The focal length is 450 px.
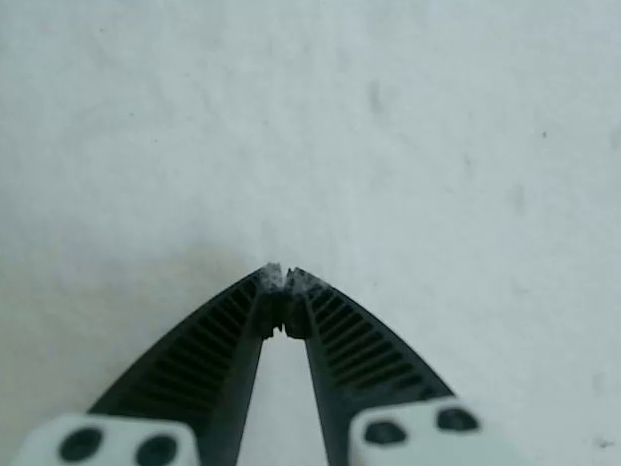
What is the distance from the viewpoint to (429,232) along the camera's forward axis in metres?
0.161

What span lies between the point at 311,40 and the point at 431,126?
5.2cm

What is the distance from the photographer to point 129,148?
0.139 m

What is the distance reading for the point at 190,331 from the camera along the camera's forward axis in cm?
10.6

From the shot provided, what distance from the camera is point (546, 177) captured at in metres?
0.173

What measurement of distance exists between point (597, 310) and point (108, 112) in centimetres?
18.9

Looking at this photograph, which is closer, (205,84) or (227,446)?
(227,446)

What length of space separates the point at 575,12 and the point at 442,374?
149mm

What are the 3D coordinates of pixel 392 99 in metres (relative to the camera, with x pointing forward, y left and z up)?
(0.160, -0.029, 0.047)

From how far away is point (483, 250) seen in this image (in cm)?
16.6

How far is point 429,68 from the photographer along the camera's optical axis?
0.537 ft

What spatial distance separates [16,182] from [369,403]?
117 millimetres

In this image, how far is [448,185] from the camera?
16.3cm

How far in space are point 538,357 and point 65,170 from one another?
6.86 inches

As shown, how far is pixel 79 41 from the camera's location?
0.450 feet

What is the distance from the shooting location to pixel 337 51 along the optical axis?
0.156m

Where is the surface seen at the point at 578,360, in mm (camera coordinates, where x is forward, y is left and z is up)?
(175, -102, -48)

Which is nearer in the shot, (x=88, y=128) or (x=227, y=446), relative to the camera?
(x=227, y=446)

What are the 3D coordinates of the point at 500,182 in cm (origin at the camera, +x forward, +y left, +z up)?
(16.8, -7.0, 1.9)
